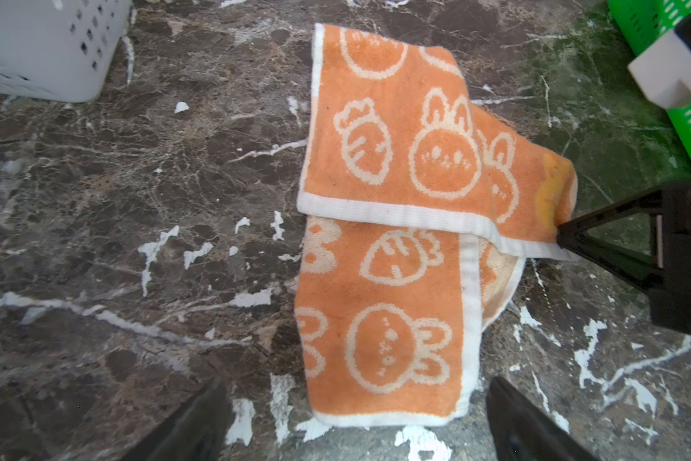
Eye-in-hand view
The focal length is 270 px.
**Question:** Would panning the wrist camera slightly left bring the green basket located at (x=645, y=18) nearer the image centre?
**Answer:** No

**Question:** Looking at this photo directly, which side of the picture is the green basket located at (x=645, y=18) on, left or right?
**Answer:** Right

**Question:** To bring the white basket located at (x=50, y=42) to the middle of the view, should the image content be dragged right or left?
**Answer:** Right

